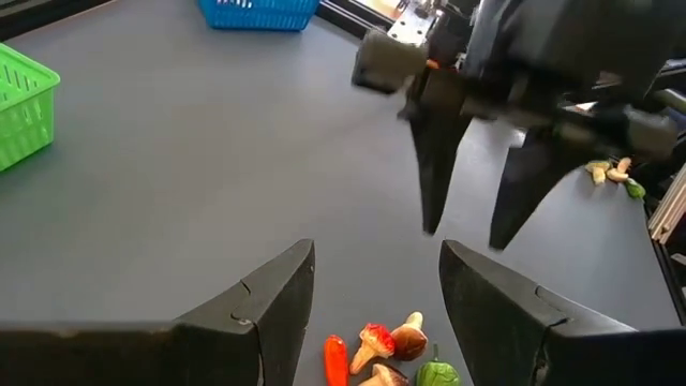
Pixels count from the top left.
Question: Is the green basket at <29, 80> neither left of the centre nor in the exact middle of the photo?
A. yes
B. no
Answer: B

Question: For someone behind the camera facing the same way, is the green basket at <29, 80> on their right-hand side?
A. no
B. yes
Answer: A

